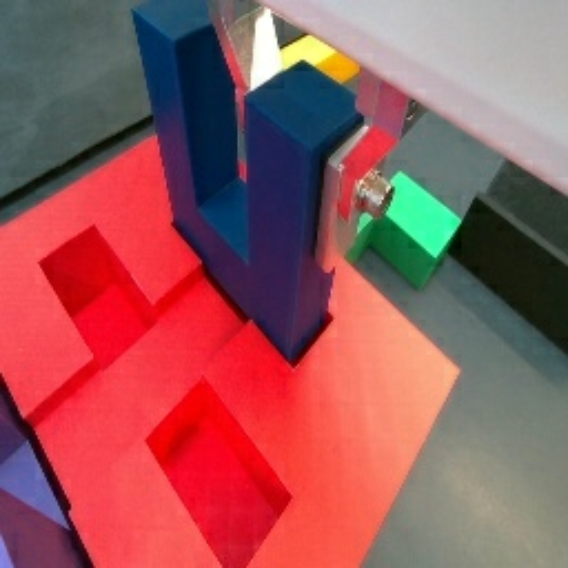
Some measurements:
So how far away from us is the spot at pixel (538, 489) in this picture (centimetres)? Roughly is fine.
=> around 21 cm
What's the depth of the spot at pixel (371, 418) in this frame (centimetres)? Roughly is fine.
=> around 17 cm
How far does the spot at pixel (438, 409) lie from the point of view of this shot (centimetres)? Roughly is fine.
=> around 17 cm
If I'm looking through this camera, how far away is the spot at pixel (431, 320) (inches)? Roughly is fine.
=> around 10 in
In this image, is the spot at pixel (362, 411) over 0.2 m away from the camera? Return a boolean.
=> false
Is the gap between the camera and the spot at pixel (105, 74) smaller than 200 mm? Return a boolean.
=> false
